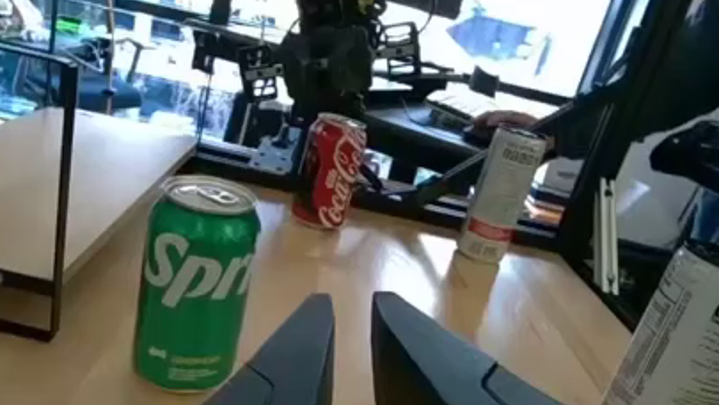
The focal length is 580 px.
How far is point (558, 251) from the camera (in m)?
0.768
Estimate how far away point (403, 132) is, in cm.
102.5
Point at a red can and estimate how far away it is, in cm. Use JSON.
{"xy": [338, 137], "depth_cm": 61.8}
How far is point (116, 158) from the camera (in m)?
0.592
